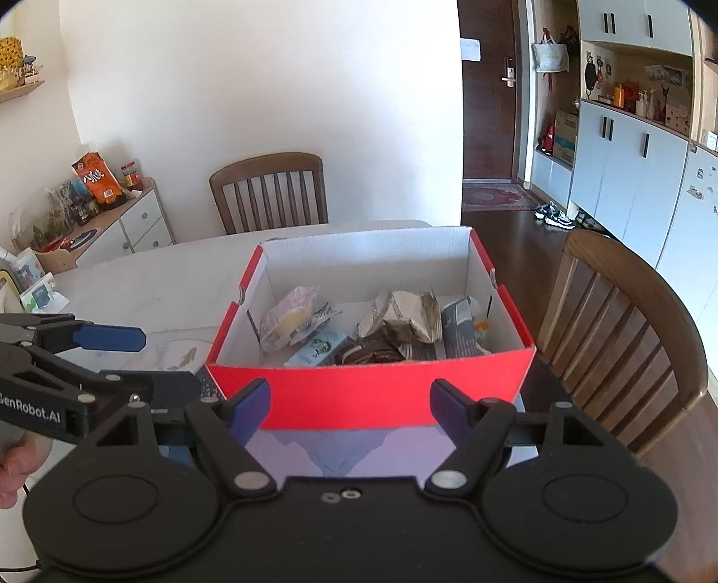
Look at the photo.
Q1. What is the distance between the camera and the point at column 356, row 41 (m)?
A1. 0.854 m

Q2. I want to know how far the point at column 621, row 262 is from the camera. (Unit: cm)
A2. 40.6 cm

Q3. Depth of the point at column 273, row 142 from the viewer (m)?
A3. 1.054 m

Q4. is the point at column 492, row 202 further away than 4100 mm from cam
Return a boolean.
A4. false

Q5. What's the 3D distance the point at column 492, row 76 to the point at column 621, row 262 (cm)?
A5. 242.3 cm

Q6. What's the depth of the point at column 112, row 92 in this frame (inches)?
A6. 31.3 in

